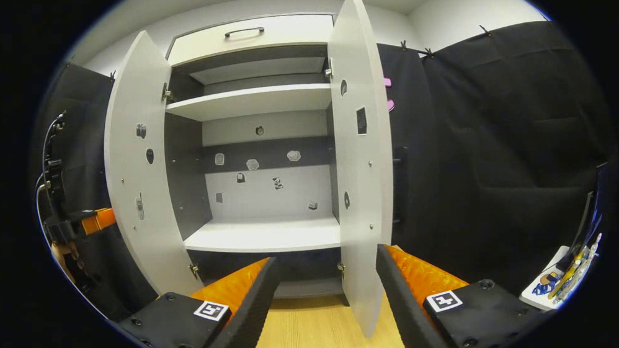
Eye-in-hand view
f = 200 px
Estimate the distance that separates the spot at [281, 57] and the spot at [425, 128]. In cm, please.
I'd say 85.0 centimeters.
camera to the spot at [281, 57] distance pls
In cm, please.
48.2 centimeters.
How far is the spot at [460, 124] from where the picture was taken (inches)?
About 32.2 inches from the camera.
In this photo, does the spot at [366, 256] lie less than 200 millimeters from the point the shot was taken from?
no
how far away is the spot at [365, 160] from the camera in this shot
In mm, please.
Somewhere near 260 millimeters.
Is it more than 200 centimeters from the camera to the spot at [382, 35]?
no
